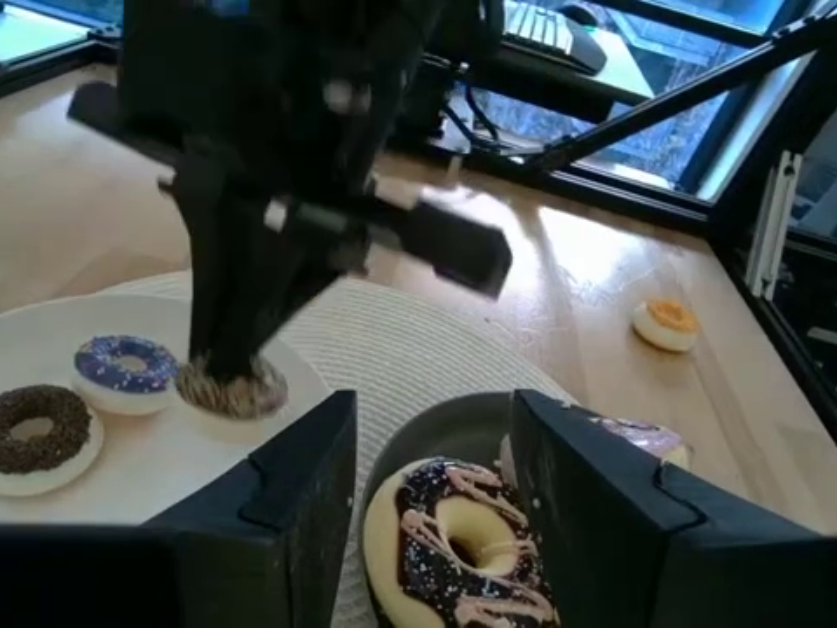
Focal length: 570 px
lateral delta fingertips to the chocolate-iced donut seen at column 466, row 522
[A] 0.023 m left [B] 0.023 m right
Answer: B
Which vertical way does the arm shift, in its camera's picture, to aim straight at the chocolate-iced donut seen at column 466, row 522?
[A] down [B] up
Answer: A
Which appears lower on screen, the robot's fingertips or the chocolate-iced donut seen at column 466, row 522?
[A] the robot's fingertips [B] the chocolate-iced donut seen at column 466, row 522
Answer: B
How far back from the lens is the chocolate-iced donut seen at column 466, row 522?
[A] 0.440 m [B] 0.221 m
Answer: B
